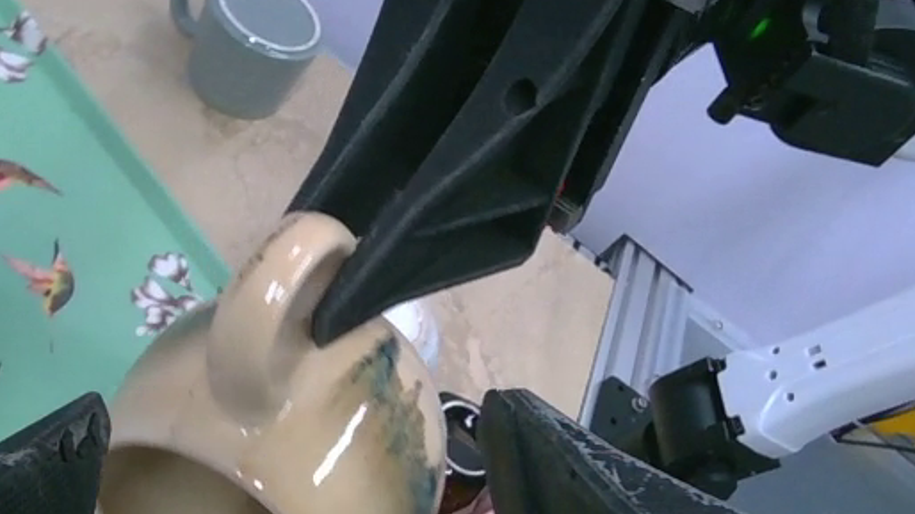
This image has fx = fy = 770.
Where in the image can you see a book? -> I don't see any book in this image.
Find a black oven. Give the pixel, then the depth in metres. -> I can't answer that: there isn't a black oven in the photo.
how much do we shift the wrist sideways to center the fingers on the mug at (296, 452)
Reply in plain English. -> The left/right displacement of the mug at (296, 452) relative to the tool tip is 0.005 m to the left.
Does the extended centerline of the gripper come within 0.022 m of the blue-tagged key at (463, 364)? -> I don't see a blue-tagged key.
